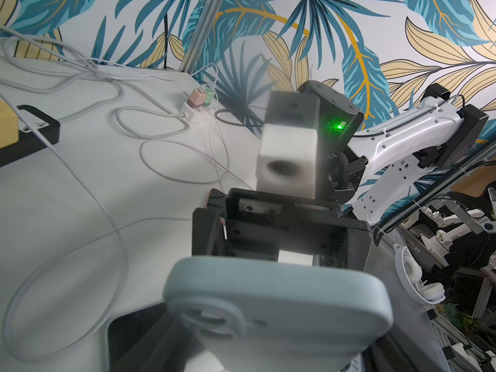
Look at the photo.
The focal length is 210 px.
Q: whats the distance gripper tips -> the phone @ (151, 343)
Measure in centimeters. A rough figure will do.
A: About 5 cm.
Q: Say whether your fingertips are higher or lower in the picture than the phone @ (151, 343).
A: Higher.
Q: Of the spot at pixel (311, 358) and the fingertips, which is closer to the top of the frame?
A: The fingertips.
